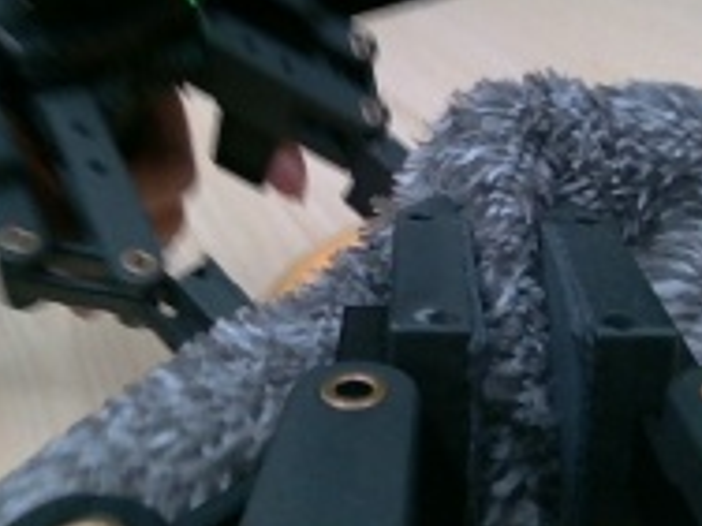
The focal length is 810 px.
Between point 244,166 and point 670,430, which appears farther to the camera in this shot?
point 244,166

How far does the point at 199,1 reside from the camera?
0.202 m

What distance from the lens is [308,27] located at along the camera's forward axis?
0.205 m

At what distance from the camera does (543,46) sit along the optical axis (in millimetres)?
524

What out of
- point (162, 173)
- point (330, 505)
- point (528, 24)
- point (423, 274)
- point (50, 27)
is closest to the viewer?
point (330, 505)

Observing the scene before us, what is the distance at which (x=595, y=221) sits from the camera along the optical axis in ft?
0.308

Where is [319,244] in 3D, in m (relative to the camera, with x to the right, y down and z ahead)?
(-0.014, -0.009, 0.382)

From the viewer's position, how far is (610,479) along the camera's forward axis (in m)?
0.076

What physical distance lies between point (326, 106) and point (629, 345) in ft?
0.443

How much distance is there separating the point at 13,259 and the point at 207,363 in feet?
0.297

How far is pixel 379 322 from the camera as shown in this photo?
86mm

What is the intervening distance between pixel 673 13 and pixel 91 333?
43.7cm

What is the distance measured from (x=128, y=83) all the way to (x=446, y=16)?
42.5cm

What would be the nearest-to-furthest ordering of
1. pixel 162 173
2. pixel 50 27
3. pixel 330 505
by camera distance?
pixel 330 505 → pixel 50 27 → pixel 162 173

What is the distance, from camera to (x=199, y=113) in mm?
503

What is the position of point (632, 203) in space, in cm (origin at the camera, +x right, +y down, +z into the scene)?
(3.6, -0.8, 10.2)

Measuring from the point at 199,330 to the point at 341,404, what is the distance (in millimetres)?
103

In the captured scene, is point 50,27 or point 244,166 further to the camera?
point 244,166

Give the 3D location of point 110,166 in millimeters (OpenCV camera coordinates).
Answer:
(-50, -21, 173)

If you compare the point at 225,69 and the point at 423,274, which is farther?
the point at 225,69

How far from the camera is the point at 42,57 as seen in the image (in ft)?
0.576

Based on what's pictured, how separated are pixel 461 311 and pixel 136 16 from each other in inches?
5.57

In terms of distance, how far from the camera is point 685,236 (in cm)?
10.2
